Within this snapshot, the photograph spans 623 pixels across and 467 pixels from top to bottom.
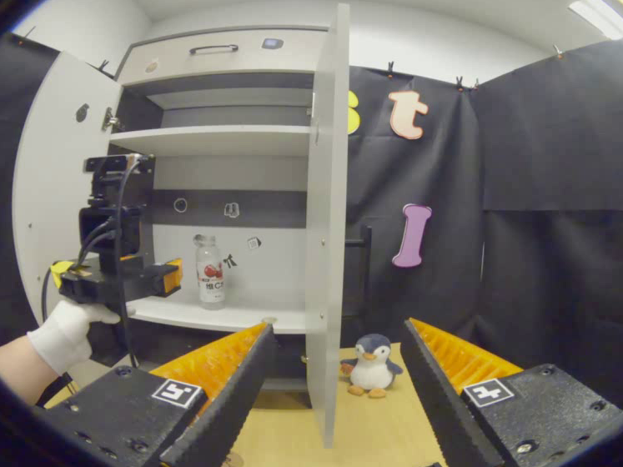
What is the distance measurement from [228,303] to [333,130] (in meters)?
0.588

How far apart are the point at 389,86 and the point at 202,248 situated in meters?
1.077

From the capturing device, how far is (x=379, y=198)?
3.445ft

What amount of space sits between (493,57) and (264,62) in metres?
1.537

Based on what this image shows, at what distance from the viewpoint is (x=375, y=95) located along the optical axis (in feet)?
3.288

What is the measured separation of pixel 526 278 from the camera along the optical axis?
81.0 cm

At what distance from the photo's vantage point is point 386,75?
991 millimetres

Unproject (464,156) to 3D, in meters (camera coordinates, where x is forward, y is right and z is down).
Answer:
(1.005, 0.686, -0.389)

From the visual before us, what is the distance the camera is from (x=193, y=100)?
2.003 ft

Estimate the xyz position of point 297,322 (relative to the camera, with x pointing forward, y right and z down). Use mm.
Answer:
(594, -36, 237)

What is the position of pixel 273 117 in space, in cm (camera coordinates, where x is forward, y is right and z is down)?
(72.3, -12.1, -39.2)

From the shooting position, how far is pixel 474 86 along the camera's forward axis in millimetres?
928

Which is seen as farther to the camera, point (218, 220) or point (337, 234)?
point (218, 220)

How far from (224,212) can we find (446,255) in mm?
930

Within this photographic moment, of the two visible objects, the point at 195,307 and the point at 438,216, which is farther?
the point at 438,216

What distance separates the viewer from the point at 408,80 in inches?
39.15

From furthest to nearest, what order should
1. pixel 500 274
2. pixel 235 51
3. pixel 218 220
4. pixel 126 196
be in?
pixel 500 274 → pixel 218 220 → pixel 126 196 → pixel 235 51

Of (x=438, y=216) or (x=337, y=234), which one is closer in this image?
(x=337, y=234)

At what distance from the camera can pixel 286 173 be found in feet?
2.433

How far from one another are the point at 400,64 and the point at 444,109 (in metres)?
0.335

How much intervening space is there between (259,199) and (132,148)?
0.399 m

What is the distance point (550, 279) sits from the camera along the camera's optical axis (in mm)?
689

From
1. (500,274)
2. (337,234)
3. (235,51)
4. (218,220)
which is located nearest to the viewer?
(337,234)
